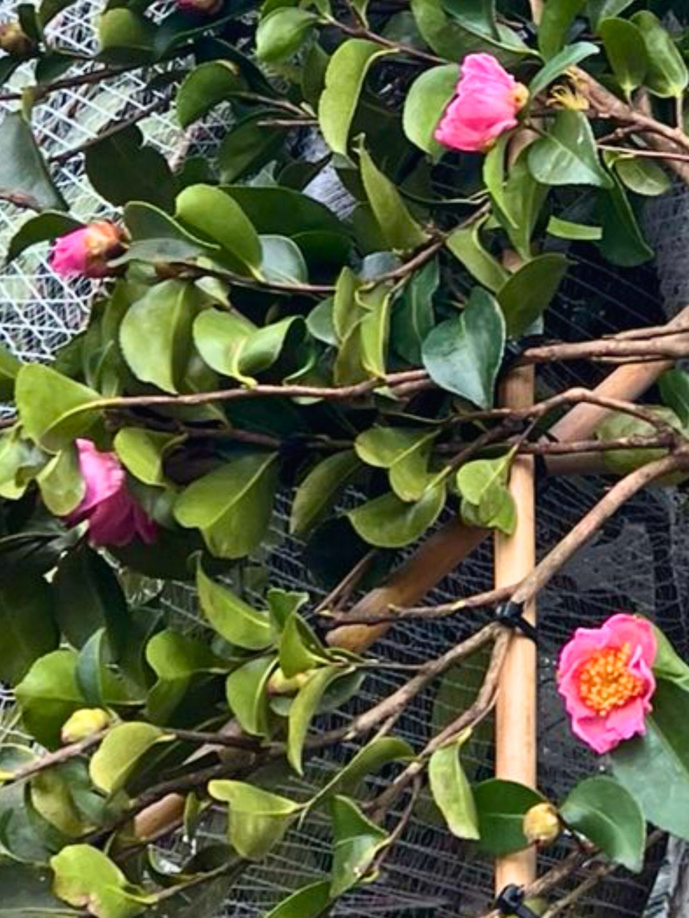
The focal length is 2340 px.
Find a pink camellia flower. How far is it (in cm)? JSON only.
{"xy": [609, 679], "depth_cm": 108.8}
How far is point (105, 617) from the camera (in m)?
1.269
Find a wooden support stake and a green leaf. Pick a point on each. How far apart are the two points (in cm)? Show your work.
Wooden support stake: pixel (521, 646), depth: about 114.4 cm
Green leaf: pixel (467, 350), depth: about 118.2 cm
Difference in the image plane: about 14.9 cm
Depth difference = 118.2 - 114.4 = 3.8 cm
Distance = sqrt(difference in the image plane^2 + depth difference^2) = sqrt(14.9^2 + 3.8^2) = 15.4 cm
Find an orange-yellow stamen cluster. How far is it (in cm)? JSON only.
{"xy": [609, 680], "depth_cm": 108.8}
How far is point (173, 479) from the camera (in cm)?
123.4
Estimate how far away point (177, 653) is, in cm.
116.7
